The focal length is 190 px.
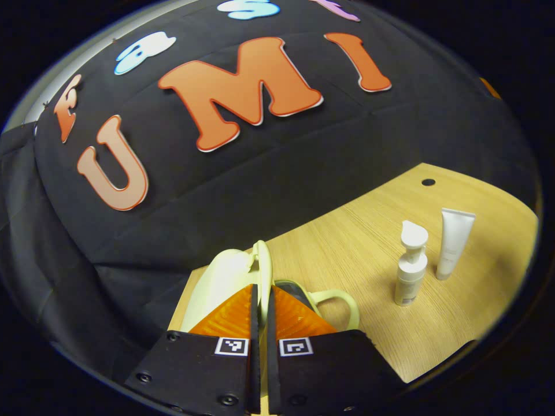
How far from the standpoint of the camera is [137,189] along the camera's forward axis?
10.11 inches

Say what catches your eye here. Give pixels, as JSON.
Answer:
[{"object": "suitcase", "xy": [224, 283]}]

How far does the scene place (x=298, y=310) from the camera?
10.2cm

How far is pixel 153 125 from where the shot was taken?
207 millimetres

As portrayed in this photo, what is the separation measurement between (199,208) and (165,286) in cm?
28.9

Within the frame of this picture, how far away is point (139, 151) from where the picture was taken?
22.3 cm

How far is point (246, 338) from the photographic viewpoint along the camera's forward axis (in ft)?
0.219

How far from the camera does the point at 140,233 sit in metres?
0.306

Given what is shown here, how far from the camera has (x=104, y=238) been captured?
28.8cm

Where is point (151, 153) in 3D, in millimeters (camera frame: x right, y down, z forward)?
(-197, -99, 231)

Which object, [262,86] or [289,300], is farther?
[262,86]

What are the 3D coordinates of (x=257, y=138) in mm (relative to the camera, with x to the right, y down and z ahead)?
(-28, -119, 258)

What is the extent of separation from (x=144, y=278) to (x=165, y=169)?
34.0 cm

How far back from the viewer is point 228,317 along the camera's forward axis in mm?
90

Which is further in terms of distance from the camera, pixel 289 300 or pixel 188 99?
pixel 188 99

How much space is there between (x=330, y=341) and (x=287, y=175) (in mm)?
276

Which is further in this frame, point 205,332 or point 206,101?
point 206,101

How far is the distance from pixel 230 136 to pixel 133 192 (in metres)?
0.209
